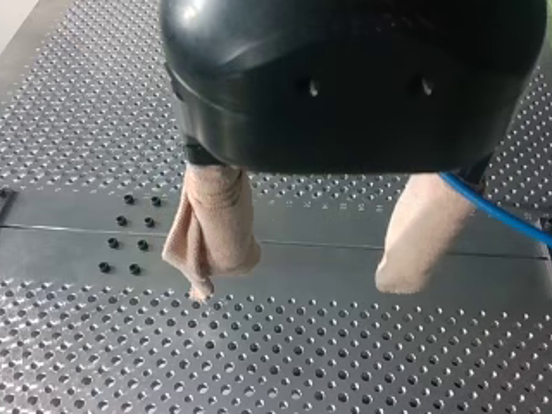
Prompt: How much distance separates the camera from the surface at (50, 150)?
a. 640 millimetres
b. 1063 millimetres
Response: a.

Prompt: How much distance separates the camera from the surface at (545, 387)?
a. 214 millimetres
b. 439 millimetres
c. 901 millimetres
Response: b.

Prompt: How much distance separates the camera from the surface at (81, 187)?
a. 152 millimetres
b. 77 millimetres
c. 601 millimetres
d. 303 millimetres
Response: c.

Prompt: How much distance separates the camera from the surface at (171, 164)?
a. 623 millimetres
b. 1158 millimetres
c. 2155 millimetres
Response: a.

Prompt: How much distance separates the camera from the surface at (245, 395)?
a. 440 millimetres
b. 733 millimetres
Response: a.

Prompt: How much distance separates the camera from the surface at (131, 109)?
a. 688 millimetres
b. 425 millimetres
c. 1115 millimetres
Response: a.

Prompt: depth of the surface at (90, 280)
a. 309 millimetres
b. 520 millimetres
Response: b.

